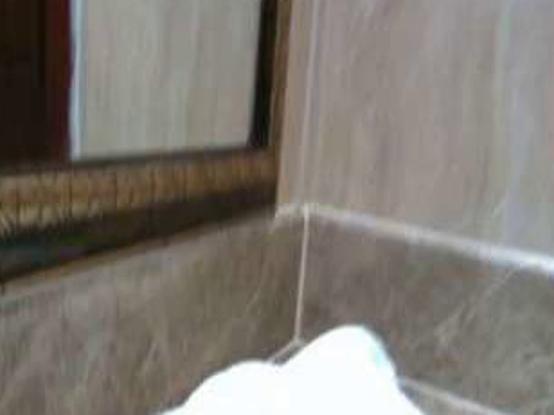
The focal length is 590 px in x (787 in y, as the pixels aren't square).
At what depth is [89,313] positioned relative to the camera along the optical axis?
1.234ft

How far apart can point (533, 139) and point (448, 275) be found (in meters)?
0.12

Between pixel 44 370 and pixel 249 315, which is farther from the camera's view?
pixel 249 315

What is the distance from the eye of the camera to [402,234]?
2.044 feet

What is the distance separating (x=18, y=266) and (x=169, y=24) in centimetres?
47.4

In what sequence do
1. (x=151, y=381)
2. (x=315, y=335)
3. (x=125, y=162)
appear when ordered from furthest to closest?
1. (x=315, y=335)
2. (x=151, y=381)
3. (x=125, y=162)

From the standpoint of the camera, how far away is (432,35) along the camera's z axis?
0.62 metres

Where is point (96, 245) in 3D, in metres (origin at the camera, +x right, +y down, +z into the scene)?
(-0.120, 0.018, 0.373)

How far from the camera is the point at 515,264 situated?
0.57 metres

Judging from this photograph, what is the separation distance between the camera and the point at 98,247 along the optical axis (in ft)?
1.23

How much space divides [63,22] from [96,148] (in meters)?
0.14

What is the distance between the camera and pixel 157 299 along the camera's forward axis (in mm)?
441

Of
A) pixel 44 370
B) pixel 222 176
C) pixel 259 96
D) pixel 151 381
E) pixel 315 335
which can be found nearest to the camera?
pixel 44 370

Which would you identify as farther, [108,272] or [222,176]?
[222,176]

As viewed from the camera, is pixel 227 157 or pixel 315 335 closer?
pixel 227 157

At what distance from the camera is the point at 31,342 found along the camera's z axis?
0.33 m

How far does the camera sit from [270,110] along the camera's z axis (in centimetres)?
55.0

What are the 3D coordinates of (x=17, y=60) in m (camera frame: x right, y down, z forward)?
(-0.456, -0.194, 0.997)

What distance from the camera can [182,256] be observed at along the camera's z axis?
1.527 feet

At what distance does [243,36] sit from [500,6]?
10.81 inches

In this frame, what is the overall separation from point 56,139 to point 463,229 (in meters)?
0.55

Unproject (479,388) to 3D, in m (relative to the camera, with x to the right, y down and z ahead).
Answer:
(0.197, 0.135, 0.589)

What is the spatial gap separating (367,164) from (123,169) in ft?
1.07
